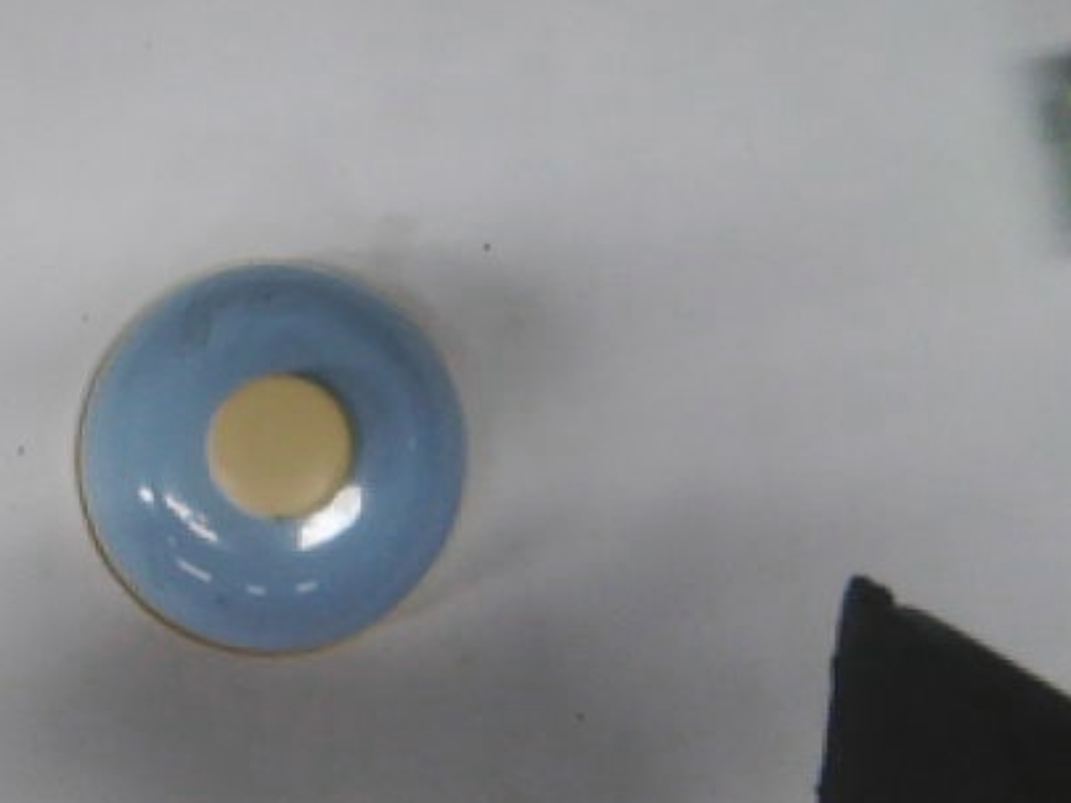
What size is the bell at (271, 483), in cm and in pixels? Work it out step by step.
Physical size ≈ 6.0 cm
Edge pixels: (271, 263), (271, 653)
Size in the image = 653 - 263 = 390 px
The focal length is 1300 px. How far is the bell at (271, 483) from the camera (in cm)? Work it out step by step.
Depth = focal length · physical size / size in the image = 1300 · 6.0 / 390 = 20.0 cm
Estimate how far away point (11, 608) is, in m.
0.22
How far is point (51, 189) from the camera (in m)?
0.23
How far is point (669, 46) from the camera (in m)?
0.24
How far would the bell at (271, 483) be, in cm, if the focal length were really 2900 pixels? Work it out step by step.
Depth = focal length · physical size / size in the image = 2900 · 6.0 / 390 = 44.6 cm
